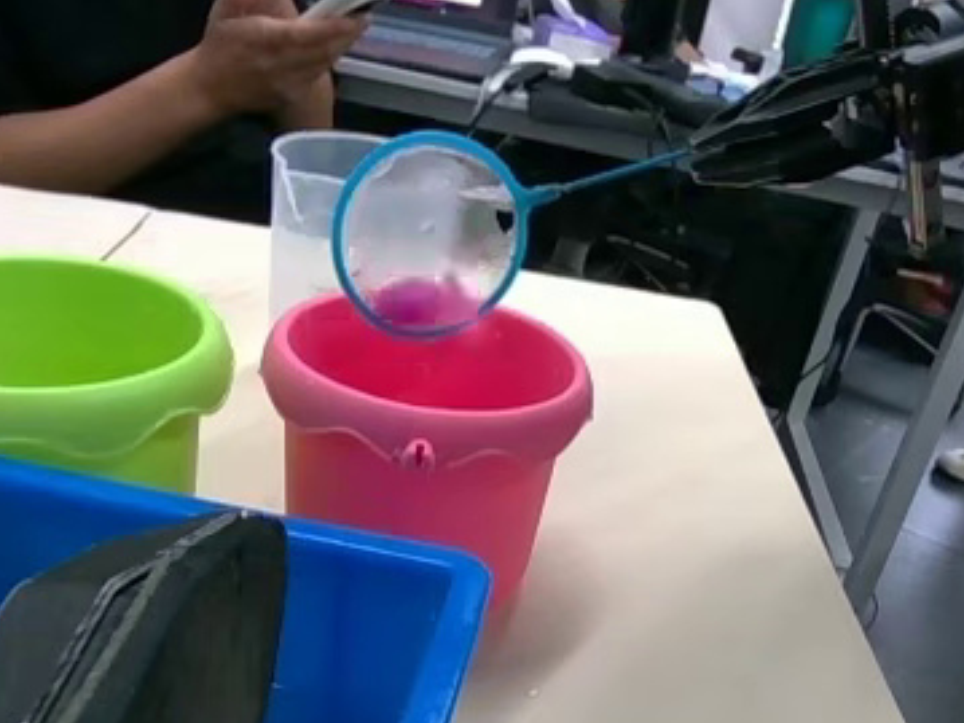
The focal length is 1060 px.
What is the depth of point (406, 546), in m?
0.280
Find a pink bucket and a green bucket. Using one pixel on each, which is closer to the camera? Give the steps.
Pink bucket: at (430, 439), depth ≈ 32.4 cm
Green bucket: at (73, 364), depth ≈ 38.3 cm
Compare the depths: 32.4 < 38.3
Closer to the camera: pink bucket
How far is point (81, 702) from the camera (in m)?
0.062
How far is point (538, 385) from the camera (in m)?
0.395
